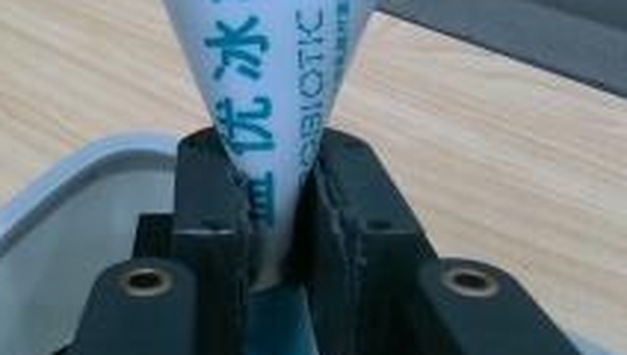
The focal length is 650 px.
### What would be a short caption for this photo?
Gripper holding a printed white tube

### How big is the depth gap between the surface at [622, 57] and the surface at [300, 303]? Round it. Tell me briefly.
129 centimetres.

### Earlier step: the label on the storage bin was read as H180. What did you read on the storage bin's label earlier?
The storage bin's label read H180.

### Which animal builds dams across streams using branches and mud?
Beavers build dams across streams with branches and mud.

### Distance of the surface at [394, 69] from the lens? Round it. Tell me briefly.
Its depth is about 36 centimetres.

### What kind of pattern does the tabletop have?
Light wood grain

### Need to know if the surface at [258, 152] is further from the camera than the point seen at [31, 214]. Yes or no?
no

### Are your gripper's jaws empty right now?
No, they're holding something.

